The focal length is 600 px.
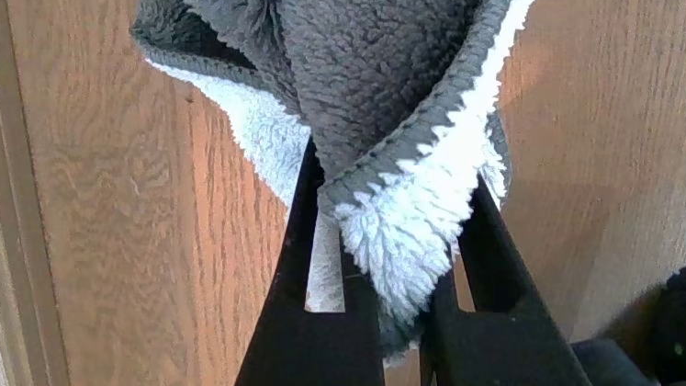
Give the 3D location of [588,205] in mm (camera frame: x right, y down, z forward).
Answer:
(211, 10, 526)

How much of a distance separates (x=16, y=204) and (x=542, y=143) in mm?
432

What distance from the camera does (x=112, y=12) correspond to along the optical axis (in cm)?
43.9

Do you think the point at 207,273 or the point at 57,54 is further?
the point at 207,273

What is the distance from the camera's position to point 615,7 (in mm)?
444

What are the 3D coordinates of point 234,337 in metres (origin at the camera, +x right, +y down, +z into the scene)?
(-0.108, 0.142, 0.595)

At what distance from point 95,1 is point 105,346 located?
0.340 metres

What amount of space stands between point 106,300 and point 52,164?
145mm

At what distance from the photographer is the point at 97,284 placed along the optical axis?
1.833ft

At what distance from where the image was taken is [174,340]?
23.40 inches

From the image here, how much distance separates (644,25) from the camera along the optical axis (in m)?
0.450

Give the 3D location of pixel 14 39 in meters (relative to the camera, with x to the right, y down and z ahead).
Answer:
(-0.252, -0.117, 0.445)

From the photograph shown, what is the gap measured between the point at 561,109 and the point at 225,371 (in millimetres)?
408

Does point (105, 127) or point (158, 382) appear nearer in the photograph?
point (105, 127)

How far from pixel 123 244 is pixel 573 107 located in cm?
40.3

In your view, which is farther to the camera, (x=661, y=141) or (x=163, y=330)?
(x=163, y=330)

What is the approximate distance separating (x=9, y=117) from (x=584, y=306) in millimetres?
528

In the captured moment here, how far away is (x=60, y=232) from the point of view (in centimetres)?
52.9

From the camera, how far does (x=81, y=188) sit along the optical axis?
0.509 m

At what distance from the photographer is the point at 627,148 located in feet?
1.639

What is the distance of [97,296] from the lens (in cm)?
56.5
